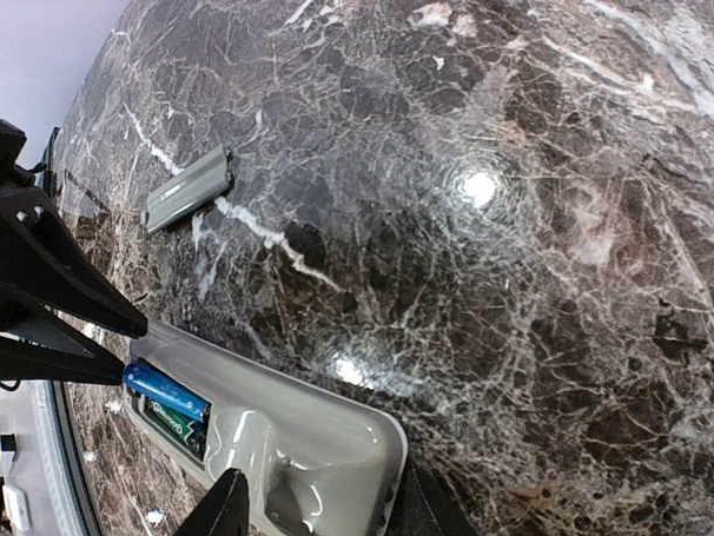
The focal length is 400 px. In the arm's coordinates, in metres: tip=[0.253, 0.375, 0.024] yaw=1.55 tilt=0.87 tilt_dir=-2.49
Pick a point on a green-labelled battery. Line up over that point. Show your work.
Green-labelled battery: at (184, 427)
Where the gripper would land: (327, 488)
Error right in the image ≈ -0.058 m
Error up in the image ≈ 0.010 m
Image right, in the arm's axes = (cos(yaw), sin(yaw)) = (cos(1.55), sin(1.55)) = (0.021, 1.000)
Image up, in the arm's axes = (-sin(yaw), cos(yaw)) = (-1.000, 0.021)
Move = error right × image right + error up × image up = -0.058 × (0.021, 1.000) + 0.010 × (-1.000, 0.021) = (-0.011, -0.058) m
Goal = tip + move = (0.253, 0.375) + (-0.011, -0.058) = (0.242, 0.317) m
Distance to move = √((-0.011)² + (-0.058)²) = 0.059 m
Already lined up (within 0.02 m)? 0.059 ≥ 0.02, so no
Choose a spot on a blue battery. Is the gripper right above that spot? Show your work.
Blue battery: at (144, 379)
Where the gripper would land: (327, 488)
Error right in the image ≈ -0.075 m
Error up in the image ≈ 0.024 m
Image right, in the arm's axes = (cos(yaw), sin(yaw)) = (cos(1.55), sin(1.55)) = (0.021, 1.000)
Image up, in the arm's axes = (-sin(yaw), cos(yaw)) = (-1.000, 0.021)
Move = error right × image right + error up × image up = -0.075 × (0.021, 1.000) + 0.024 × (-1.000, 0.021) = (-0.026, -0.074) m
Goal = tip + move = (0.253, 0.375) + (-0.026, -0.074) = (0.227, 0.301) m
Distance to move = √((-0.026)² + (-0.074)²) = 0.078 m
Lined up (within 0.02 m)? 0.078 ≥ 0.02, so no
